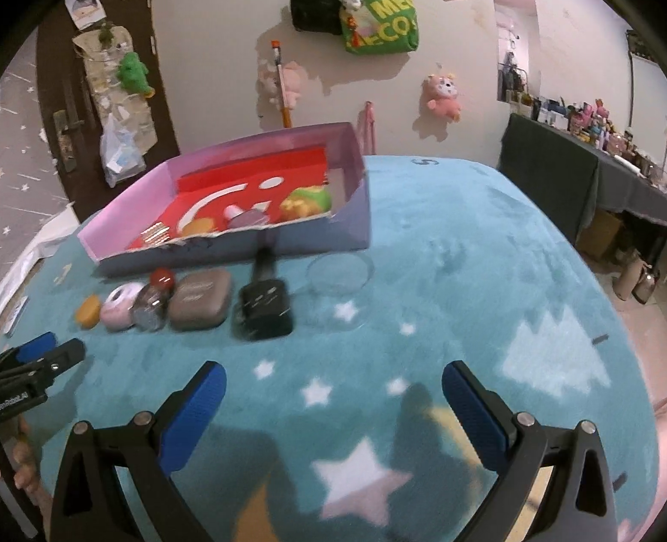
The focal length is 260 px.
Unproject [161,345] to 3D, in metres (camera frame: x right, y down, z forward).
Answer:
(-0.126, 0.053, 0.157)

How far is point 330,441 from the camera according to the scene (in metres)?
0.106

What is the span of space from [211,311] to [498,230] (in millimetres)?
257

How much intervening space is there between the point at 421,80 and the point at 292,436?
1.384m

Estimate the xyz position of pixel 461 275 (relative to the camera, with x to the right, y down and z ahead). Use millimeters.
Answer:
(95, 2, 179)

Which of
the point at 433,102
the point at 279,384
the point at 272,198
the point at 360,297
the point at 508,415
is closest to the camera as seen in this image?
the point at 508,415

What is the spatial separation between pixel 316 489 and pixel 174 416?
0.237 feet

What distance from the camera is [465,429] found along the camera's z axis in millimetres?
77

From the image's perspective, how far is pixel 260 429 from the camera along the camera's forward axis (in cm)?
11.2

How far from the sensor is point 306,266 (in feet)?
0.671

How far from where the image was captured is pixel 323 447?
0.103 m

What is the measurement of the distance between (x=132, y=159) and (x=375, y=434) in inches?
46.29

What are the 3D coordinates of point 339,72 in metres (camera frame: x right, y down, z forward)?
(0.026, -0.931, 0.969)

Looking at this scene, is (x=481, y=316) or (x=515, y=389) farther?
(x=481, y=316)

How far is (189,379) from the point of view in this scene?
136 millimetres

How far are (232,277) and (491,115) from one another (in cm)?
147.7

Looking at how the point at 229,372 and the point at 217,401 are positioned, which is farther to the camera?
the point at 229,372

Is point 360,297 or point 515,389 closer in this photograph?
point 515,389

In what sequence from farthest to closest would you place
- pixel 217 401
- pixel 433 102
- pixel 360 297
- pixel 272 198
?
1. pixel 433 102
2. pixel 272 198
3. pixel 360 297
4. pixel 217 401

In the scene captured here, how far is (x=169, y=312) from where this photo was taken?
0.159 m

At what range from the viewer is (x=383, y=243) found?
217 millimetres

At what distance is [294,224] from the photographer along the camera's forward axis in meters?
0.185

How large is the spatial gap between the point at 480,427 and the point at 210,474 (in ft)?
0.410
